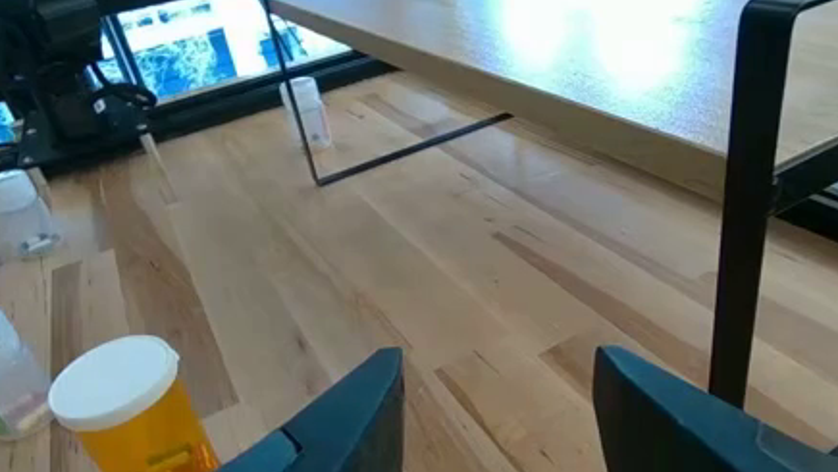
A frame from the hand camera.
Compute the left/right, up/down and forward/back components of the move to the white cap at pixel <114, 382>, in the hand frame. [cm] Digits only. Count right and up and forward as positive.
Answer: [-13.5, -6.6, 10.4]
